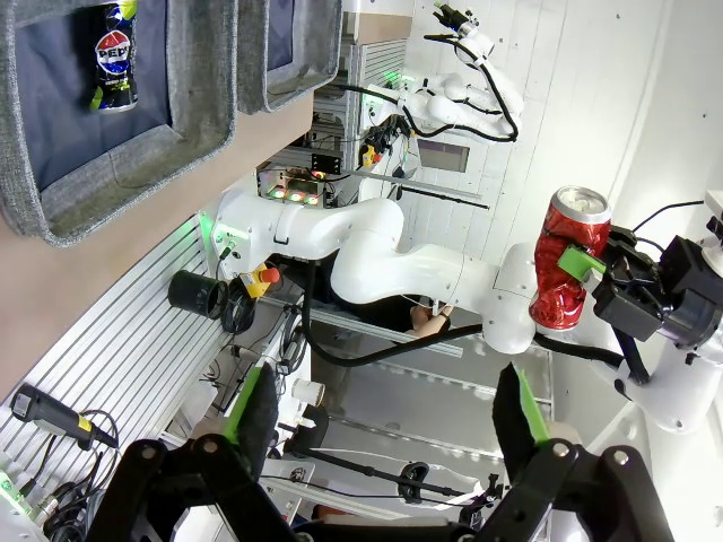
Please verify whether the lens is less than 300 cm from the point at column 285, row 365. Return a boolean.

true

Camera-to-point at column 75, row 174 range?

32 cm

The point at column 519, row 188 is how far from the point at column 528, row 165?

22 cm

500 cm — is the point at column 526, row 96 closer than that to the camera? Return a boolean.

true

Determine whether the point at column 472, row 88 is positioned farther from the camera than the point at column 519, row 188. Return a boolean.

false

